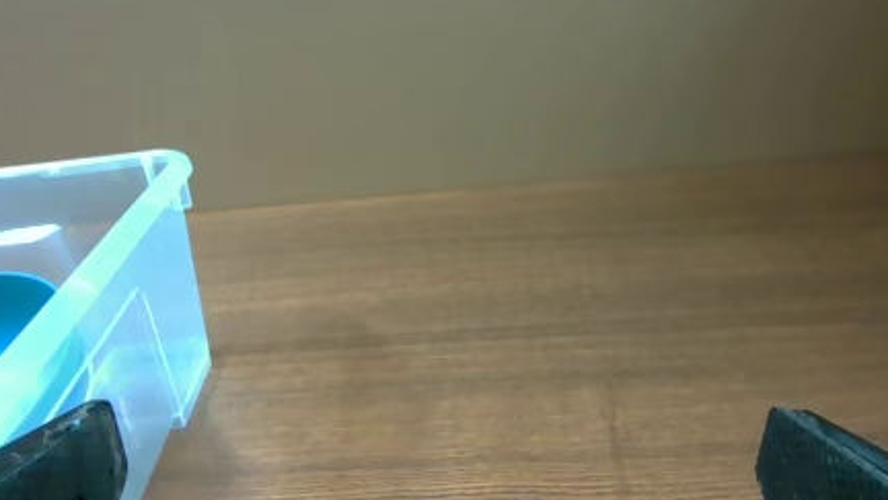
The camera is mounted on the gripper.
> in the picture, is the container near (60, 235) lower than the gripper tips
no
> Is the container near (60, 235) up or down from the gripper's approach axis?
down
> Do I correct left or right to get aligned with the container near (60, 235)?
left
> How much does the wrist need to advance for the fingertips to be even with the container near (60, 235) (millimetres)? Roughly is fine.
284
